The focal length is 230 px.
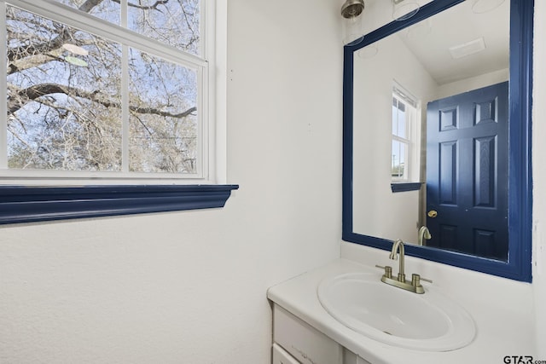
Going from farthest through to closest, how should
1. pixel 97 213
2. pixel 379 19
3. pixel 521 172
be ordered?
pixel 379 19, pixel 521 172, pixel 97 213

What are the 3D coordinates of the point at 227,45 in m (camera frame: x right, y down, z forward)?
(-0.18, -0.54, 0.93)

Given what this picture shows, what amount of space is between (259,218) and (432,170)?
0.89 meters

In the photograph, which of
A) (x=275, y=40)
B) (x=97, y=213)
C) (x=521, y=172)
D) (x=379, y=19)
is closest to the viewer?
(x=97, y=213)

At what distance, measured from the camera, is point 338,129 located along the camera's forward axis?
144 cm

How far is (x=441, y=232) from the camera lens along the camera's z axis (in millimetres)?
1104

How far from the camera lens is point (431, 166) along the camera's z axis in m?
1.15

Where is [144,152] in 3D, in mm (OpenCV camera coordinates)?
(-457, -106, 826)

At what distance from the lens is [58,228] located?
610mm

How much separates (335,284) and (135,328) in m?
0.83

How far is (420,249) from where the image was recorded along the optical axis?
3.72 ft

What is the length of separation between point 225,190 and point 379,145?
969mm

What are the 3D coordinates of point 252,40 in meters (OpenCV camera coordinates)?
(-0.09, -0.61, 1.01)

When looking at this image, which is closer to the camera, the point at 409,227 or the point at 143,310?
the point at 143,310

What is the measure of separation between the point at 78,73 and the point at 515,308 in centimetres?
170

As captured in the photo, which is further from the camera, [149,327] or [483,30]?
[483,30]

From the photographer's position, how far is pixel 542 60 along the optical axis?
2.04 feet

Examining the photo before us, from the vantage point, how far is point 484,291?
93 cm

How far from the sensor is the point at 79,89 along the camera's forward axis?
0.71 metres

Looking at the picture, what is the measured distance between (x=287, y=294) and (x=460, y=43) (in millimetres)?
1366

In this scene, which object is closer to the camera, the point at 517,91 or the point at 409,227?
the point at 517,91

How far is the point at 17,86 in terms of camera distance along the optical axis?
0.62m

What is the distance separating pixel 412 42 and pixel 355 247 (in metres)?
1.16
